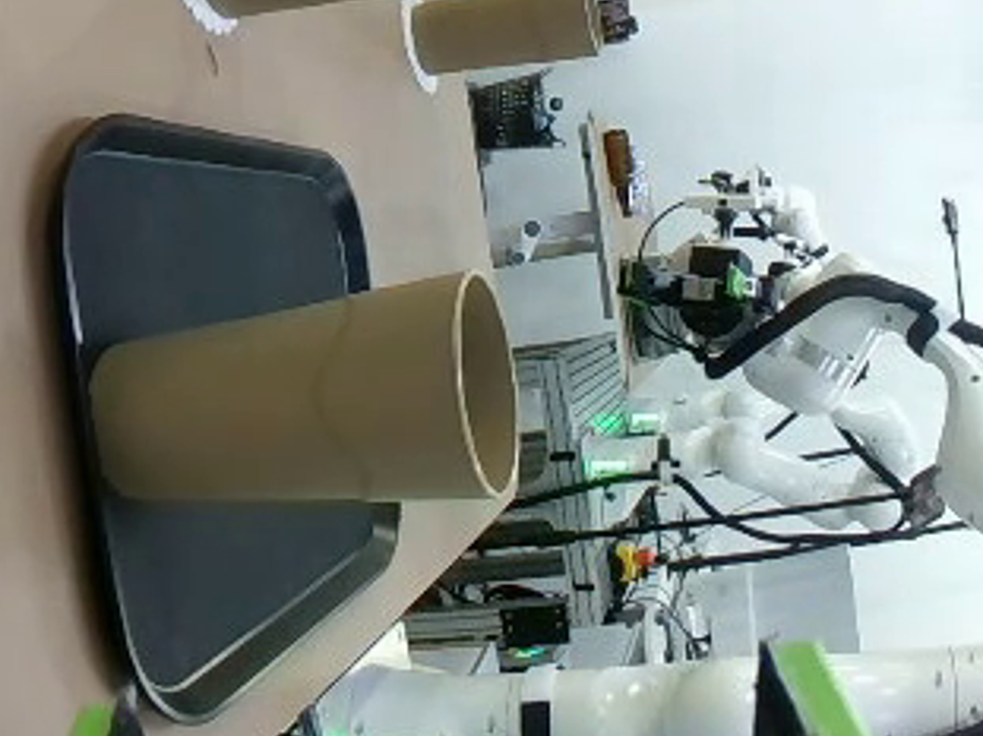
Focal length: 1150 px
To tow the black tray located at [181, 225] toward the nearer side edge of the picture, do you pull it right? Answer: no
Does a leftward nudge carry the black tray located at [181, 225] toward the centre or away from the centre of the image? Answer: away from the centre
